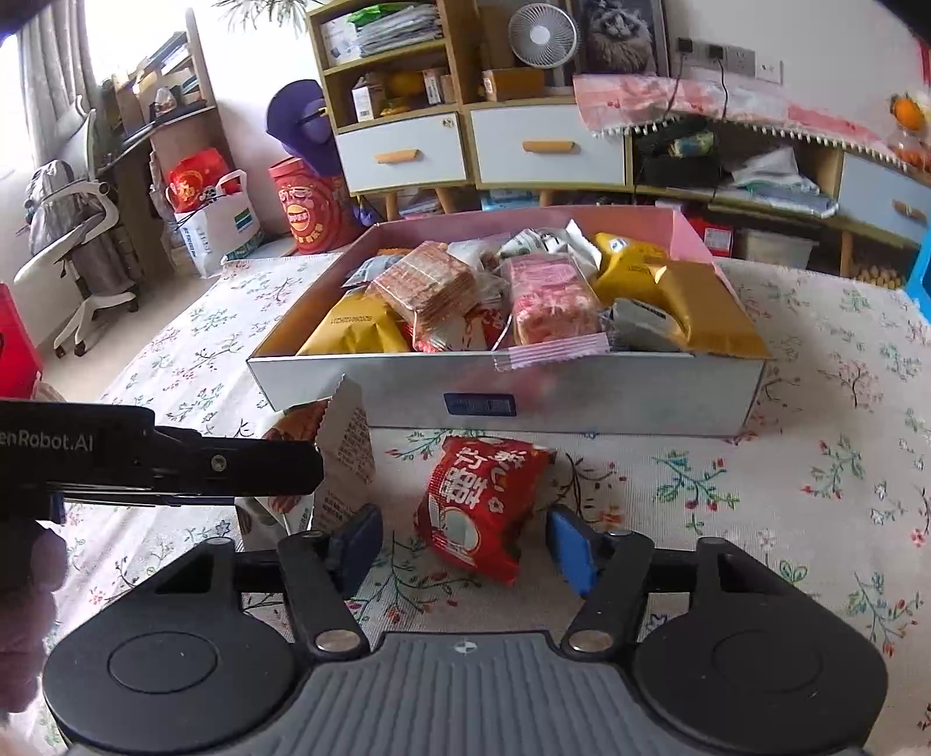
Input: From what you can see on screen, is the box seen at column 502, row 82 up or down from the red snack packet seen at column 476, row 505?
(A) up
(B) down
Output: (A) up
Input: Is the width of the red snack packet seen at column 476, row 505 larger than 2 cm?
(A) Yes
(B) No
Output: (A) Yes
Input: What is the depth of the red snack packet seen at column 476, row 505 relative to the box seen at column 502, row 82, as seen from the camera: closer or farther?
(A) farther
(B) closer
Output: (B) closer
